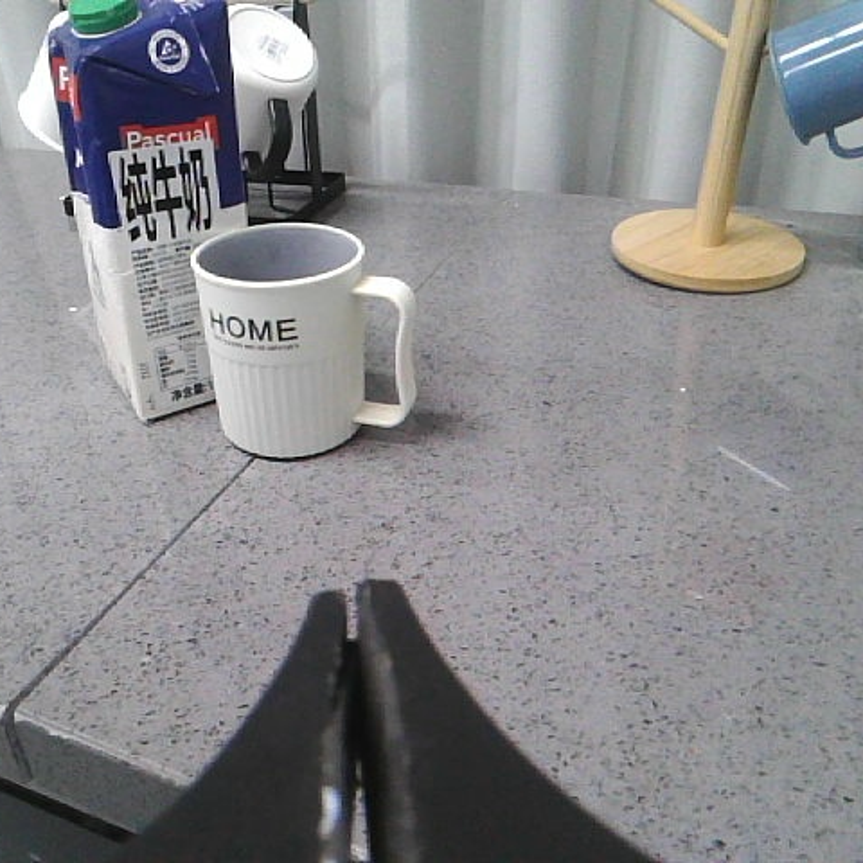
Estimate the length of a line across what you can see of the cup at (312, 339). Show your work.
Actual span ≈ 11.5 cm
Edges: (291, 224), (332, 448)
Apparent span = √((332 − 291)² + (448 − 224)²) = 228 px
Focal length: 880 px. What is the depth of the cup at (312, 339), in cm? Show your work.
Distance from the camera = focal length × actual span ÷ apparent span = 880 × 11.5 ÷ 228 = 44.4 cm
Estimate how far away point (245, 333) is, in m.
0.406
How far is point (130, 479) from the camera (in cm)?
43.4
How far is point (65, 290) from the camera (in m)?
0.640
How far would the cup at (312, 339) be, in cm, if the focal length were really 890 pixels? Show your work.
Distance from the camera = focal length × actual span ÷ apparent span = 890 × 11.5 ÷ 228 = 44.9 cm
